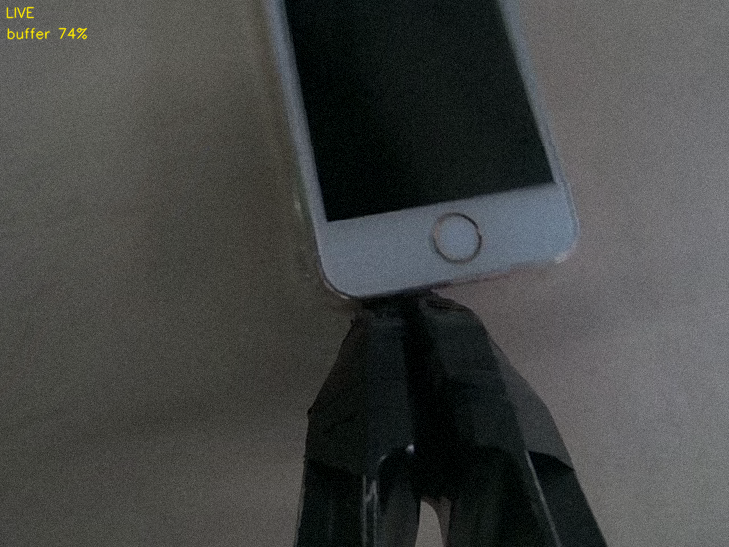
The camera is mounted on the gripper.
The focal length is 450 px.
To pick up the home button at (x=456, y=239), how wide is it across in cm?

~1.1 cm

